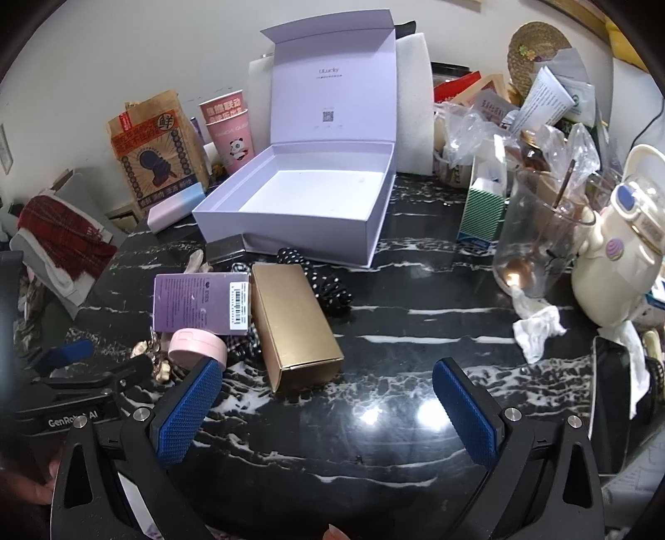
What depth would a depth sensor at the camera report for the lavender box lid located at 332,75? 12.7 inches
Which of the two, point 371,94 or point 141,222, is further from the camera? point 141,222
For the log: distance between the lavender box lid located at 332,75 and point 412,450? 19.5 inches
